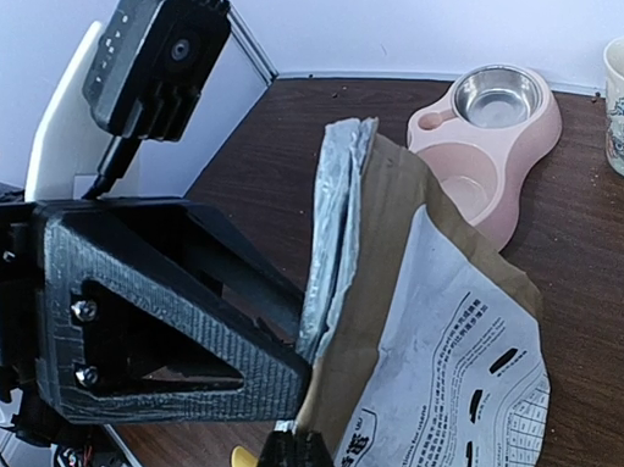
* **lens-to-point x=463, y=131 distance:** 45.9 cm
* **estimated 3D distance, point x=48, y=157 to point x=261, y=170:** 56.2 cm
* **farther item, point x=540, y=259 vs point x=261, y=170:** point x=261, y=170
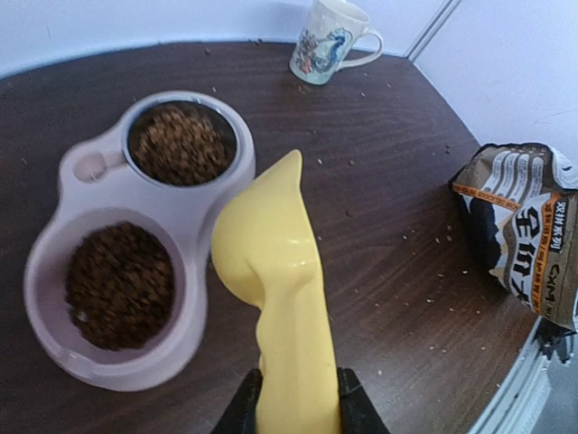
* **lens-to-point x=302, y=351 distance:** 8.0 cm
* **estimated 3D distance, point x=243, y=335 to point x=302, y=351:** 19.6 cm
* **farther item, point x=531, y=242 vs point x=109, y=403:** point x=531, y=242
